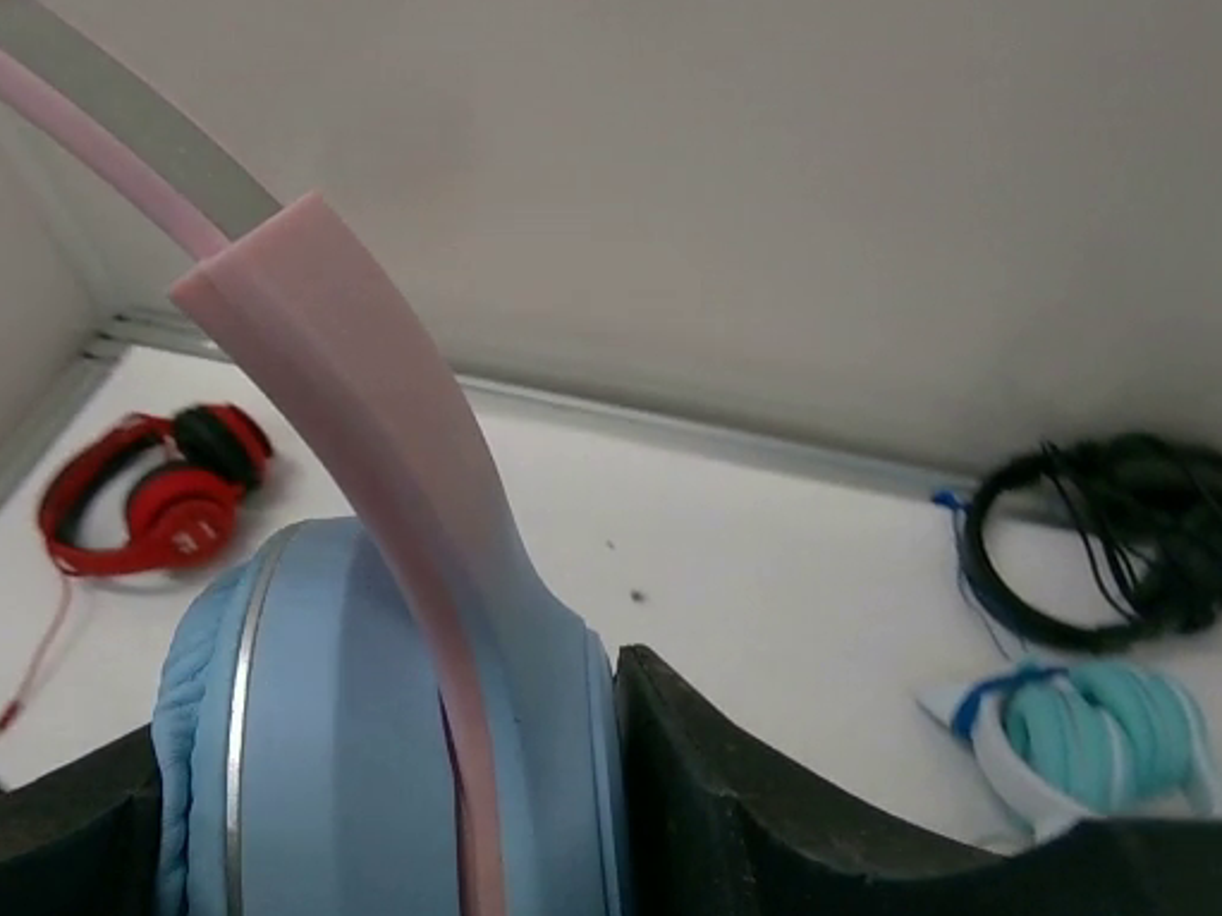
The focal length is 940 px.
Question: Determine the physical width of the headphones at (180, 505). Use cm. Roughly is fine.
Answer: The real width of the headphones at (180, 505) is roughly 19 centimetres.

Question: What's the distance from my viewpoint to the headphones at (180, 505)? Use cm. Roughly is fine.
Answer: The estimated depth of the headphones at (180, 505) from the camera is 72 centimetres.

